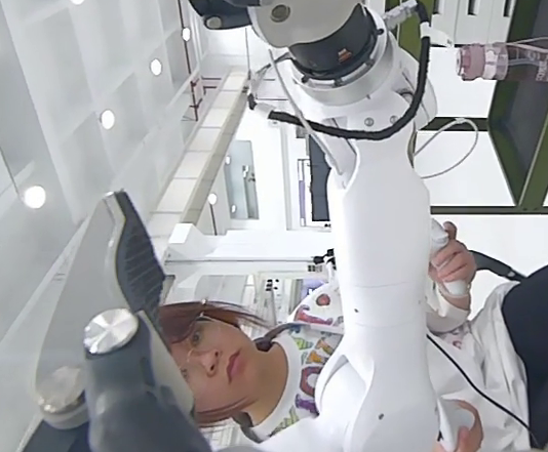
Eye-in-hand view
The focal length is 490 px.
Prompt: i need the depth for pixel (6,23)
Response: 16.7 ft

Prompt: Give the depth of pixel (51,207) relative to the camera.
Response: 19.5 ft

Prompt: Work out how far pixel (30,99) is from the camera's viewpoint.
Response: 17.9 ft

